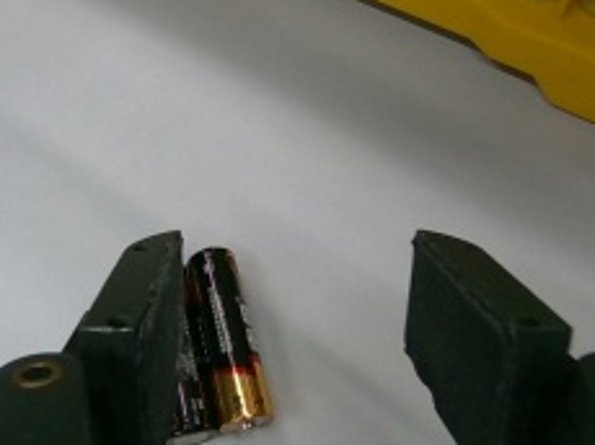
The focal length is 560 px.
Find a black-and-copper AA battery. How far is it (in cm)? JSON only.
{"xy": [216, 298], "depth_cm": 15.1}
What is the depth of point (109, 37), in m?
0.228
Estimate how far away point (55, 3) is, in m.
0.244
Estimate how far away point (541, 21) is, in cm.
17.3
